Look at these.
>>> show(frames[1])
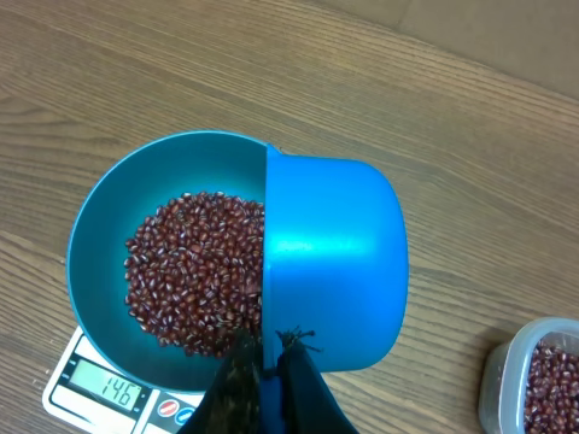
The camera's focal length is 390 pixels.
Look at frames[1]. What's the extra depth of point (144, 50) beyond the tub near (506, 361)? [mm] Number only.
124

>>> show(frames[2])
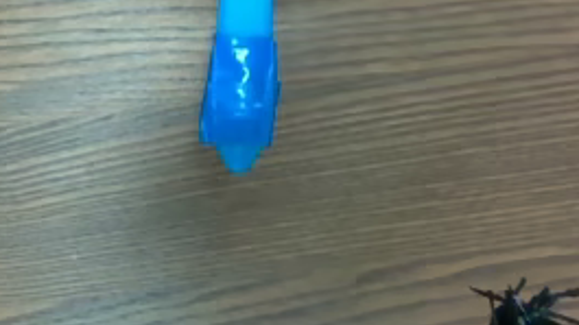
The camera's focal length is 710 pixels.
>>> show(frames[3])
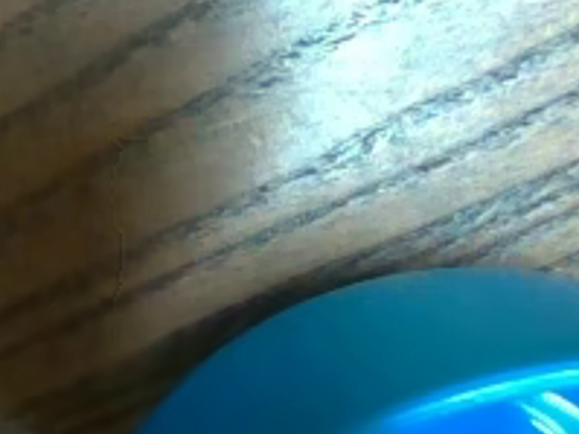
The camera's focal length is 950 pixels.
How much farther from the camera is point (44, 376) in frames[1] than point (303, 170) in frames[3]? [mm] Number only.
193

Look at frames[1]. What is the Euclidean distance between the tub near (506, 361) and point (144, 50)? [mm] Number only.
431

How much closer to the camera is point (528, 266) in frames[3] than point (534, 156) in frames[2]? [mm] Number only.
254

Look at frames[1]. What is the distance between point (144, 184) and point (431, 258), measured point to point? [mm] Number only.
259

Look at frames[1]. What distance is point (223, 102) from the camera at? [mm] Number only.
396

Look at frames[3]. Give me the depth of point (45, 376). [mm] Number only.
105

